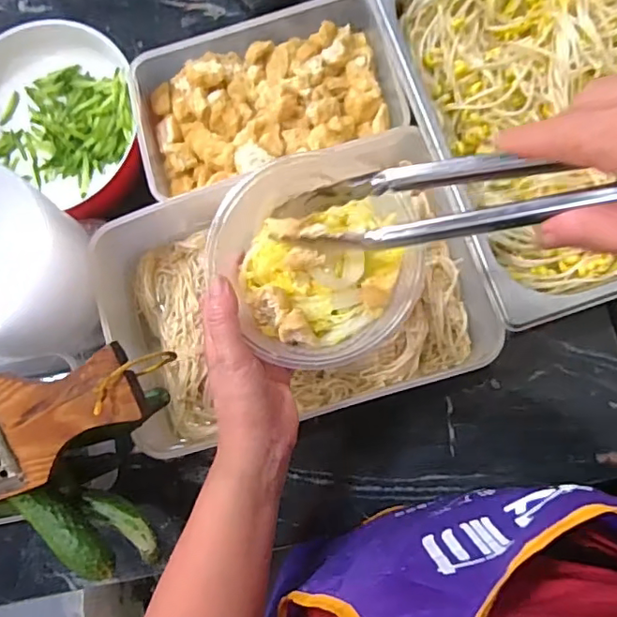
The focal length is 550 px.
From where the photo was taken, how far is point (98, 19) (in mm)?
627

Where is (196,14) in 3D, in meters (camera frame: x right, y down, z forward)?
(-0.128, -0.320, 0.625)

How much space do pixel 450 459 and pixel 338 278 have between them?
9.30 inches

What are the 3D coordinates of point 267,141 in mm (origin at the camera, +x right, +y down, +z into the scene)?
(-42, -153, 526)

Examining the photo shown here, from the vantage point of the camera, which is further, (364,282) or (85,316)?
(85,316)

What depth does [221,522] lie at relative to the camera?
342mm

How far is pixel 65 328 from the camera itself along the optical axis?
0.466 metres

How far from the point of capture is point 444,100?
497 millimetres

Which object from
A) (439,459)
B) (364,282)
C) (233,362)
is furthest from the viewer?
(439,459)

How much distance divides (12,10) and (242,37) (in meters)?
0.284

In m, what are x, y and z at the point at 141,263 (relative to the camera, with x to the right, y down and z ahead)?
(-0.167, -0.042, 0.532)

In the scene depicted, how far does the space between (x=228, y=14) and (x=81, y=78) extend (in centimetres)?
17.5

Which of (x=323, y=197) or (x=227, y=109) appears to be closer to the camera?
(x=323, y=197)

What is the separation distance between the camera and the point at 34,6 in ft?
2.079

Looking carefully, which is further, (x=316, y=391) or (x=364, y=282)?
(x=316, y=391)

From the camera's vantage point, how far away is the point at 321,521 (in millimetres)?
519

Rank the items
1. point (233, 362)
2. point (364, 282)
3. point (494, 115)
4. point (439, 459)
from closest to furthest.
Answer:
point (233, 362) < point (364, 282) < point (494, 115) < point (439, 459)

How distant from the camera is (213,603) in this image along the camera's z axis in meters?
0.332

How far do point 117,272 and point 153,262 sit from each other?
3.9 cm

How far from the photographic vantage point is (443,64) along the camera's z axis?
49.6 centimetres

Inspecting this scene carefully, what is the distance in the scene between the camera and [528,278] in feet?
1.574

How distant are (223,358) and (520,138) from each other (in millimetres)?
204

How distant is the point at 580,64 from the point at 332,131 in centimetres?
20.1
